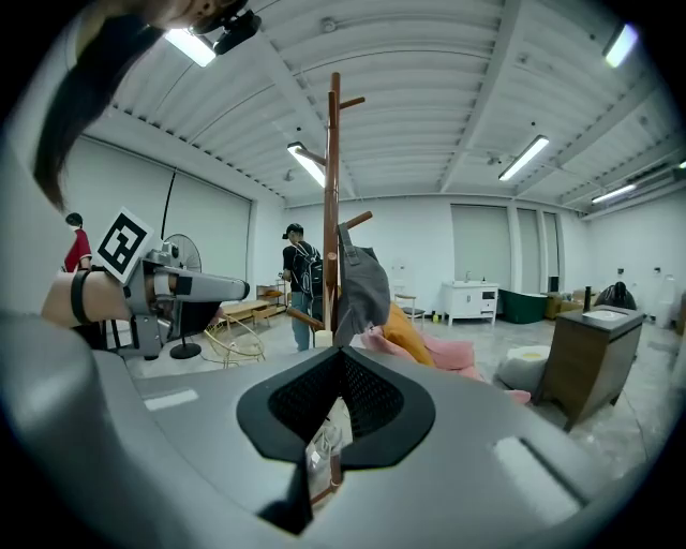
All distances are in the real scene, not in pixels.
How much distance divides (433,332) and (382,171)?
2.977 meters

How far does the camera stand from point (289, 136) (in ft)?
6.011

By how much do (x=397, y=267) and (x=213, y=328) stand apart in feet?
11.430

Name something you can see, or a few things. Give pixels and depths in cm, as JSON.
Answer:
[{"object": "stand", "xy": [334, 192], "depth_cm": 34.6}, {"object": "grey garment", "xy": [363, 287], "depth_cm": 30.1}]

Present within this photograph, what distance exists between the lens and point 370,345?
46.6cm

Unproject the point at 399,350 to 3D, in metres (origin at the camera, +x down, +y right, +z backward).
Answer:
(0.244, 0.162, -0.429)

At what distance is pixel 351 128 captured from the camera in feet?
5.636

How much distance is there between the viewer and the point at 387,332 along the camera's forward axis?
1.613ft

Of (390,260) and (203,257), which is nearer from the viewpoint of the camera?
(203,257)

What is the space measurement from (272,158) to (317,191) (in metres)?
1.428

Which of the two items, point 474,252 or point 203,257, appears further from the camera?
point 474,252

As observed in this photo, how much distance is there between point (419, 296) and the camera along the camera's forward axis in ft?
10.096

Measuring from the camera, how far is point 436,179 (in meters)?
2.774

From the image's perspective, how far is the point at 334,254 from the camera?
261mm

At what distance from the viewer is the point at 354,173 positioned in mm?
2813

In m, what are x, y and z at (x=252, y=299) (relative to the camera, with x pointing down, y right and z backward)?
(0.700, -1.949, -3.145)

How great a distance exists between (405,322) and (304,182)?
11.301 ft

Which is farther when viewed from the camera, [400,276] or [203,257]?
[400,276]
